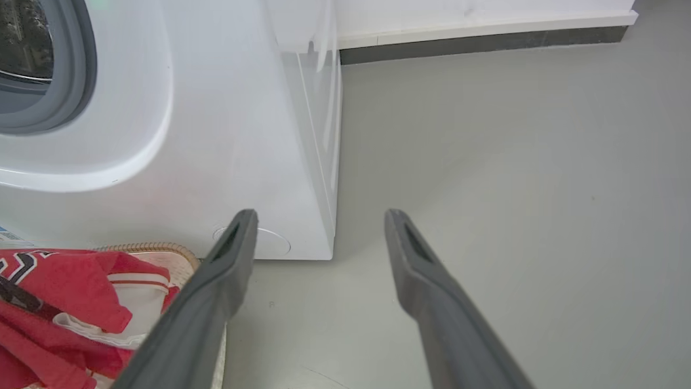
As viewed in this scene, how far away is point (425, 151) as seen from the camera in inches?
26.50

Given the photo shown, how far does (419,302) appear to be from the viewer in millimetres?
85

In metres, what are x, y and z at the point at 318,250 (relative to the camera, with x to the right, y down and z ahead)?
(-0.042, 0.084, 0.484)

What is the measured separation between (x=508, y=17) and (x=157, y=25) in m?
0.82

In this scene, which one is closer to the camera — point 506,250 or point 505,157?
point 506,250

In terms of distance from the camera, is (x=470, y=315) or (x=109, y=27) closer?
(x=470, y=315)

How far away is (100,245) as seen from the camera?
49.5 cm

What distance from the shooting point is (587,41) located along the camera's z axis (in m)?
0.83

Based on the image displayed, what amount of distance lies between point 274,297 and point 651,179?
0.68 meters

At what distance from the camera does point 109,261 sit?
0.990ft

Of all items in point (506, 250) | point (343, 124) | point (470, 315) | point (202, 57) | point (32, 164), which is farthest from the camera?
point (343, 124)

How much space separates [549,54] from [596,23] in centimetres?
11.4

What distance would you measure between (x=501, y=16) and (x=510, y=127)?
29.8cm

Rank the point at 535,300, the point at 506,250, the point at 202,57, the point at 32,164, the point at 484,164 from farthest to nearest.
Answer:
the point at 484,164
the point at 506,250
the point at 535,300
the point at 32,164
the point at 202,57

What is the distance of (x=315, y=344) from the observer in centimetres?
46.8

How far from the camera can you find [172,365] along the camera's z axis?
60 millimetres

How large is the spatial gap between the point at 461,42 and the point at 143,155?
2.593ft

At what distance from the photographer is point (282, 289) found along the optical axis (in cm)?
52.1

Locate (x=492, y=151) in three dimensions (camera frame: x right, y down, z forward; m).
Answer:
(0.285, -0.083, 0.655)

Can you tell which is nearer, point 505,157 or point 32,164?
point 32,164

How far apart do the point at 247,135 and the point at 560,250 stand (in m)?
0.50

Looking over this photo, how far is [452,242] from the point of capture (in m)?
0.55

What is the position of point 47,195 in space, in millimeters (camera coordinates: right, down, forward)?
(-389, 0, 378)
